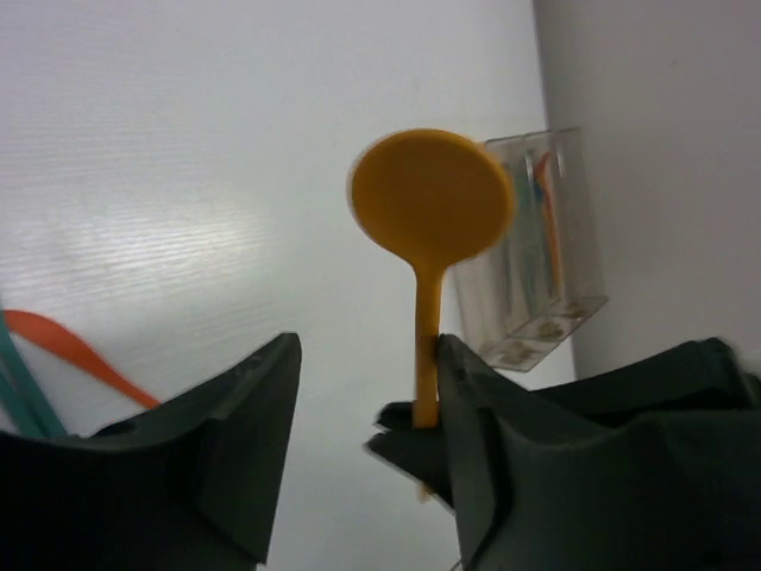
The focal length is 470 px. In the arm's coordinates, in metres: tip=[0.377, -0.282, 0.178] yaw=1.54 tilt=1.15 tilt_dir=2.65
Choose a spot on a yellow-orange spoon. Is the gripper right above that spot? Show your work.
Yellow-orange spoon: at (432, 195)
Spot straight below the gripper: (166, 334)
Offset right in the image ≈ -0.005 m (measured parallel to the ground, though from here the point appears right of the landing spot)
Offset up in the image ≈ 0.041 m
Image right, in the arm's axes = (cos(yaw), sin(yaw)) = (cos(1.54), sin(1.54)) = (0.031, 1.000)
Image up, in the arm's axes = (-sin(yaw), cos(yaw)) = (-1.000, 0.031)
Move = offset right · image right + offset up · image up = -0.005 · (0.031, 1.000) + 0.041 · (-1.000, 0.031) = (-0.041, -0.004) m
Goal = tip + move = (0.377, -0.282) + (-0.041, -0.004) = (0.336, -0.286) m
Length of the move = √((-0.041)² + (-0.004)²) = 0.041 m
Lined up (within 0.02 m)? 0.041 ≥ 0.02, so no
